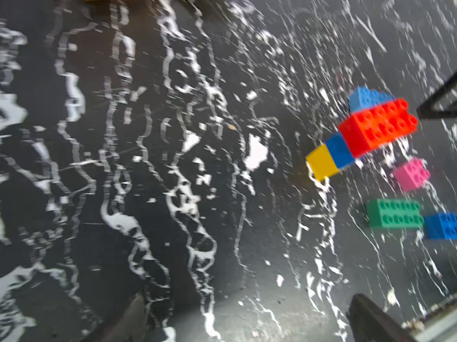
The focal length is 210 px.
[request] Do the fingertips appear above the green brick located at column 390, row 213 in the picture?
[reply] nope
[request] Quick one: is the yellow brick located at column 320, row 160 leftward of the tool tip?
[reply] nope
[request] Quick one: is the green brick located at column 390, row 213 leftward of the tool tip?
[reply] nope
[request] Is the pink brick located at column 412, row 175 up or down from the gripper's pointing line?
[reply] down
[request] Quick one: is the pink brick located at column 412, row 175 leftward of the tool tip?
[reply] nope
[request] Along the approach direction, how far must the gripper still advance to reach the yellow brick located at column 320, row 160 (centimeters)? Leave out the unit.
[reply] 16.8
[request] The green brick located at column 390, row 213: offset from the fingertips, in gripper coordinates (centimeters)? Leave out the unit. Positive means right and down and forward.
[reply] [16.9, 5.5, 15.1]
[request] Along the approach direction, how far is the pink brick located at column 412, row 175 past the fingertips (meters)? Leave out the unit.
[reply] 0.196
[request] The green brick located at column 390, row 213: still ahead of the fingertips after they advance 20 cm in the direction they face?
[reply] nope
